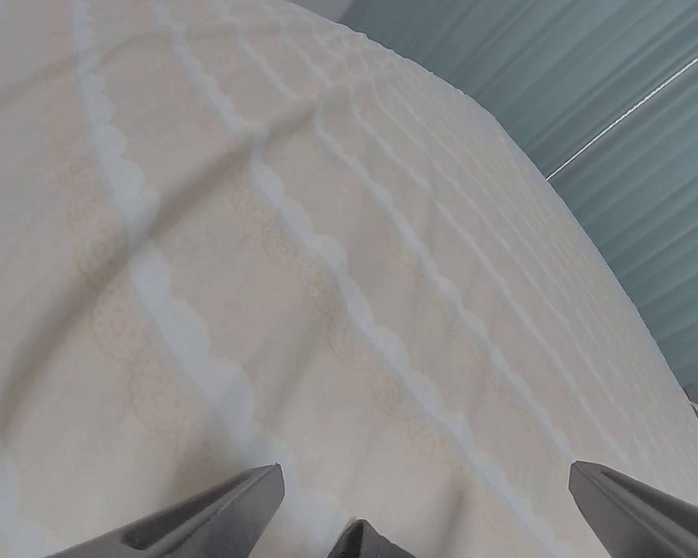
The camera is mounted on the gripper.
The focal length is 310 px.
Could you tell me how far apart pixel (184, 235) and pixel (551, 496) really are? Tell me briefly.
Pixel (184, 235) and pixel (551, 496) are 248 mm apart.
Give me the range from the camera to pixel (444, 276). Tell me briefly.
Pixel (444, 276) has a depth from the camera of 214 mm.
Give an estimate of the distance between pixel (645, 310) and pixel (479, 235). Tell me briefly.
The distance separating pixel (645, 310) and pixel (479, 235) is roughly 1490 mm.
Pixel (479, 235) is how far from the camera? Tell me briefly.
Relative to the camera, pixel (479, 235) sits at a depth of 291 mm.
how far apart pixel (361, 385) and pixel (173, 531)
Tell me briefly.
Between pixel (361, 385) and pixel (173, 531), the distance is 92 mm.
Give me the depth of pixel (551, 496). Tell me briefly.
In this image, the depth of pixel (551, 496) is roughly 140 mm.
